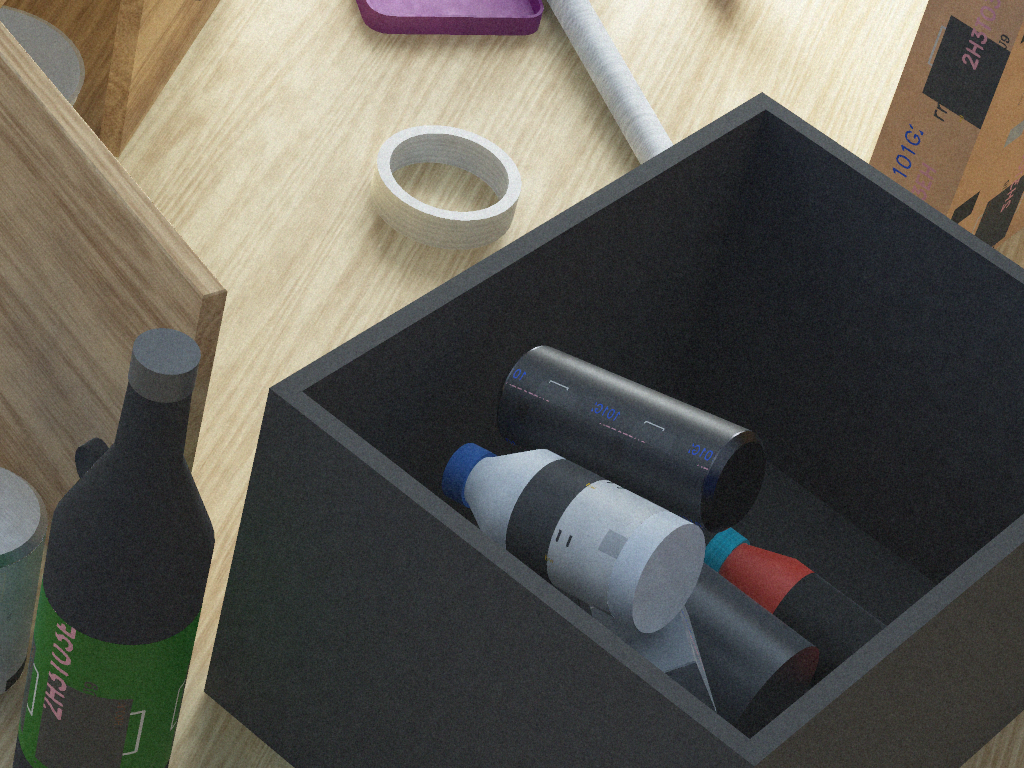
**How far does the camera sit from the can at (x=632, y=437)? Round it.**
about 1.5m

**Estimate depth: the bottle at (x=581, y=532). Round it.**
about 1.5m

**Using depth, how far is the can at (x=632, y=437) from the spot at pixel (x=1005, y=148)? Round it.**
about 0.5m

